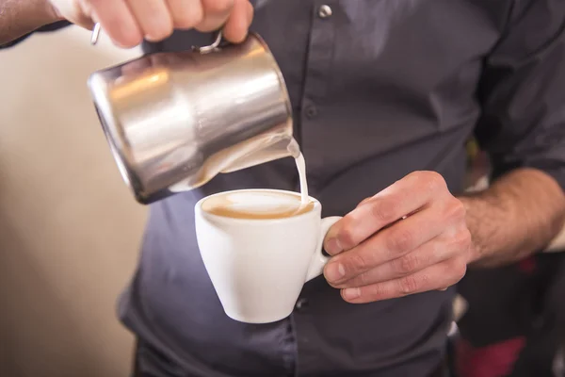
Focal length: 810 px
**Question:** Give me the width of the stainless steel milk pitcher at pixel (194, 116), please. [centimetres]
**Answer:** 7.7 centimetres

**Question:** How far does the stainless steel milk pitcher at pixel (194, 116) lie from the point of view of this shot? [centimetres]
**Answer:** 46.7 centimetres

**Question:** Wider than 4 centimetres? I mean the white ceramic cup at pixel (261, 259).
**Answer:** yes

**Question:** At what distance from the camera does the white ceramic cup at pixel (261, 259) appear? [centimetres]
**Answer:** 50.3 centimetres

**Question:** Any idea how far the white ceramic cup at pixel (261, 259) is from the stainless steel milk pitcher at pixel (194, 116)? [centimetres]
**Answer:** 10.0 centimetres

